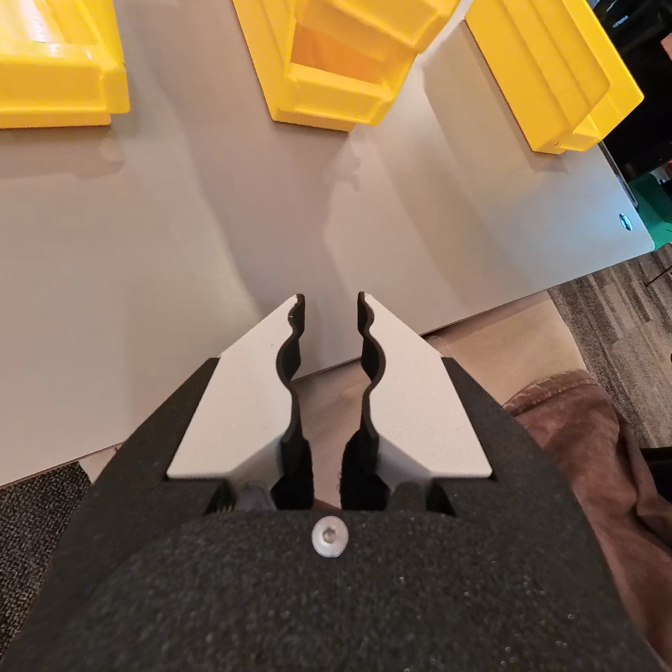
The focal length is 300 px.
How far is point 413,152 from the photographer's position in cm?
31.7

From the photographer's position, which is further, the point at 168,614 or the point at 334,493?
the point at 334,493

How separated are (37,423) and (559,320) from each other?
1.717 ft

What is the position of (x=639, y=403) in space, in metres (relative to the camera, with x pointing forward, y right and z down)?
(1.586, 1.594, 0.347)

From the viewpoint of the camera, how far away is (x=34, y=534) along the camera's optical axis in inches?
23.00

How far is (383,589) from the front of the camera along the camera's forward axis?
45mm

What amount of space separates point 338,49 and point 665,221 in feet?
8.845

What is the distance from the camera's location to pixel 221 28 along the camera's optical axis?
25.1 cm

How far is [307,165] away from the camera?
25.0cm

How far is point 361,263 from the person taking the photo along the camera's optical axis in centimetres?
24.5

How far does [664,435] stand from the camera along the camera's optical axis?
1.601 m

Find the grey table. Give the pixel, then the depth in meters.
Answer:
(172,242), 0.185 meters

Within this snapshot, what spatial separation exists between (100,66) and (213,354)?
154 mm

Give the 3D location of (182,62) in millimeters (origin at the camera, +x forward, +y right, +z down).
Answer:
(225, -119, -212)

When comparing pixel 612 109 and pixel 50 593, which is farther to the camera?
pixel 612 109

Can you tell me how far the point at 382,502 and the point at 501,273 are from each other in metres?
0.261

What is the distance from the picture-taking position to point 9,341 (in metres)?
0.141

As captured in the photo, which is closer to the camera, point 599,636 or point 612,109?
point 599,636
